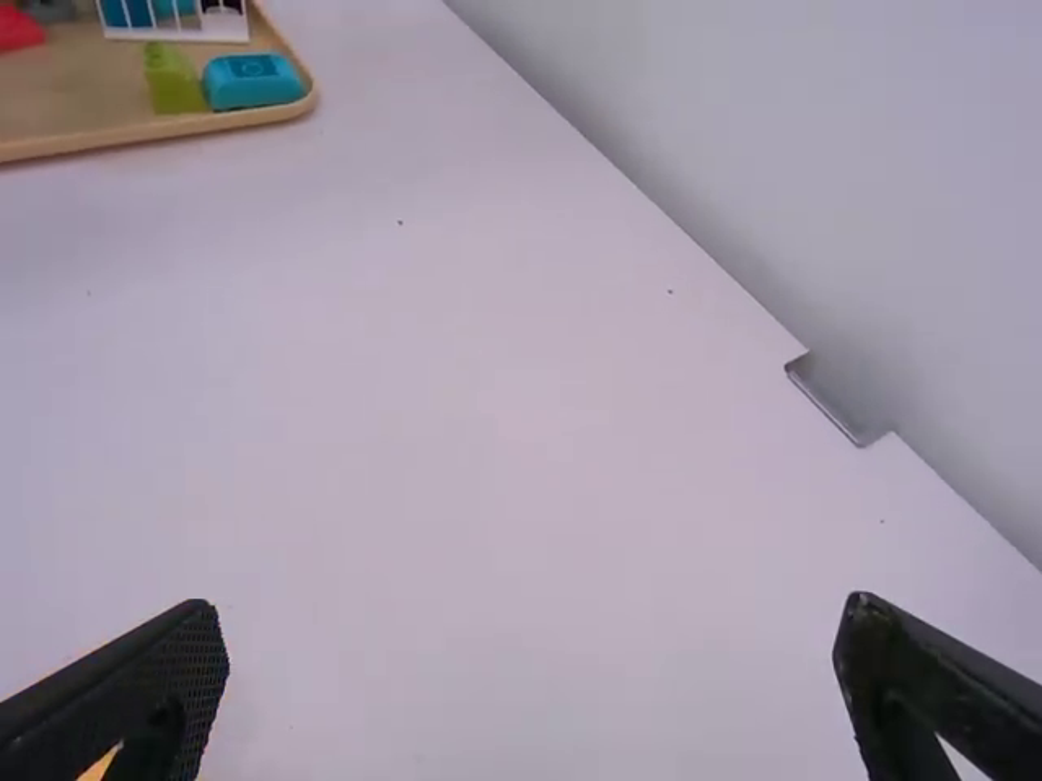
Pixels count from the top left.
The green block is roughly 3.2 cm across.
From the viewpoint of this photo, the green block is 40.3 cm away.
